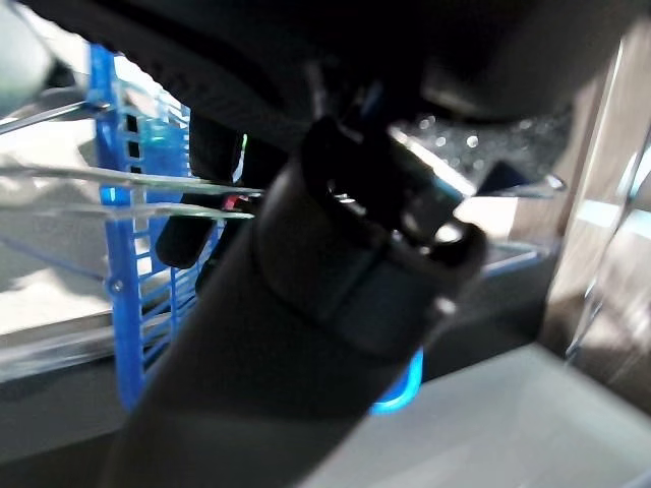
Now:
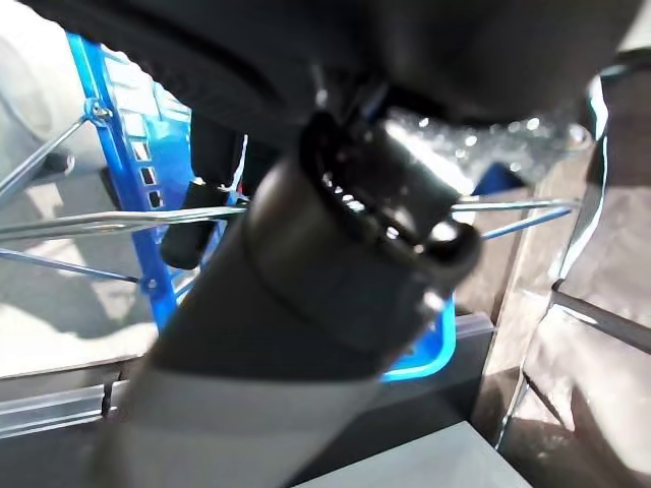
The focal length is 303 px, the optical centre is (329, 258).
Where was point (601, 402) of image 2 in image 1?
out of view
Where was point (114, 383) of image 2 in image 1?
hidden
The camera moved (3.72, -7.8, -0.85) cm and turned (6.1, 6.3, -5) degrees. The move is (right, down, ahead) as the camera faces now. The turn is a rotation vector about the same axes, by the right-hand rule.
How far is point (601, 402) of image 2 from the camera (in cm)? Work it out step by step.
Same point in image 1: out of view, so can't triangulate
Depth ≈ 69.5 cm
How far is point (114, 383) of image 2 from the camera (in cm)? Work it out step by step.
Same point in image 1: hidden, so can't triangulate
Depth ≈ 47.9 cm
